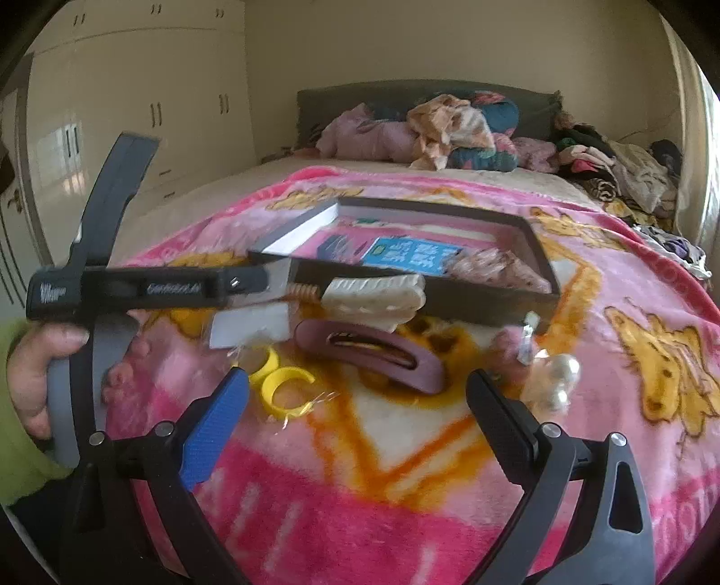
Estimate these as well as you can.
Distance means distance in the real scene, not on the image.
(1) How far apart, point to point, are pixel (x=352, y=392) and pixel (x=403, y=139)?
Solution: 50.0 inches
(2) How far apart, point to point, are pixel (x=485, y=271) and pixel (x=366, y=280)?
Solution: 3.6 inches
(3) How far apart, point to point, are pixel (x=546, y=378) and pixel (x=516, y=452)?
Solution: 3.8 inches
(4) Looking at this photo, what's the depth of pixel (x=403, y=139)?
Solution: 44.8 inches
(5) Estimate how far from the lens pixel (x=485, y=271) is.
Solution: 7.5 inches
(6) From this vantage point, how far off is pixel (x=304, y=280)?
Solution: 10.1 inches
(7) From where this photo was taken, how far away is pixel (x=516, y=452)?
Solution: 2.5 inches
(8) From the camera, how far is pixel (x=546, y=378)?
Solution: 5.3 inches
